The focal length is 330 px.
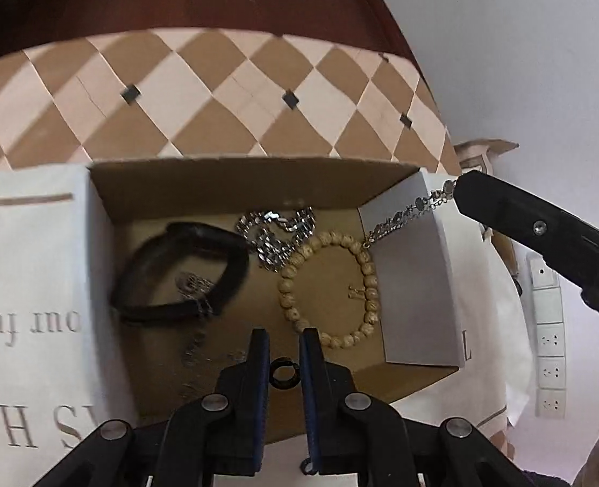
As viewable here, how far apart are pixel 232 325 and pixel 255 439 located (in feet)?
0.403

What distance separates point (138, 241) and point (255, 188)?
75mm

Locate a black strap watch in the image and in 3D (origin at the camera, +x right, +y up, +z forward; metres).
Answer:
[183, 274], at (-0.067, -0.018, 0.183)

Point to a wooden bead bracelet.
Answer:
(333, 290)

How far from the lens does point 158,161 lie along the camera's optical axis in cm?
12.5

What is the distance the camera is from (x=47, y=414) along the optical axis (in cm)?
13.0

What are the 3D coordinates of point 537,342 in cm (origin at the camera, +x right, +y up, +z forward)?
(62.9, -25.2, 67.3)

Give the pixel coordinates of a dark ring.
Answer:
(283, 371)

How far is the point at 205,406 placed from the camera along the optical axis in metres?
0.076

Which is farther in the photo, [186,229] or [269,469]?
[269,469]

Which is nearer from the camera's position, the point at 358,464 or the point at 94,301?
the point at 358,464

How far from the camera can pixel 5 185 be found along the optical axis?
0.147 meters

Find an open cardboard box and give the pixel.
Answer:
(226, 188)

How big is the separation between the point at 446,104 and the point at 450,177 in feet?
2.539

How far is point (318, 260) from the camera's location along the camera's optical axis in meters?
0.221

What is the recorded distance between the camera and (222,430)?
0.234 ft

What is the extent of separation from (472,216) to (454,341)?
0.082 meters

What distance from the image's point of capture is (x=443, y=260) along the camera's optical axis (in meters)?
0.174

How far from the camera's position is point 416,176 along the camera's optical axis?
187 mm

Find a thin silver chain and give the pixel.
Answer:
[403,215]

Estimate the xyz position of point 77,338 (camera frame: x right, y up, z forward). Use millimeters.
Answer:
(-125, -53, 150)

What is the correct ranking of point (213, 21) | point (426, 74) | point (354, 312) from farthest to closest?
point (426, 74), point (213, 21), point (354, 312)
